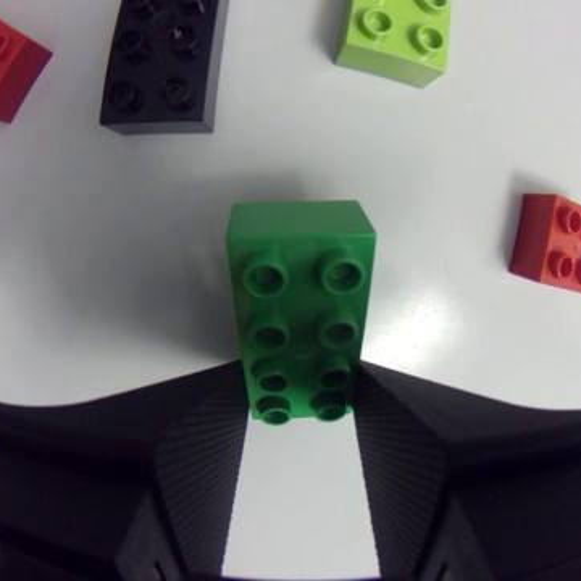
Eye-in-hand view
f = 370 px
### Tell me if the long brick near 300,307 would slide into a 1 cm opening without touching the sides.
nope

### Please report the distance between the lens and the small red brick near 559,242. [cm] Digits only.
10.6

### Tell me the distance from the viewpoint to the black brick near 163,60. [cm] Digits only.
8.3

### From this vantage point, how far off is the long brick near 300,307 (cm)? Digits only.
8.2

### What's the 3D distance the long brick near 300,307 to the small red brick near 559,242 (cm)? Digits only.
9.4

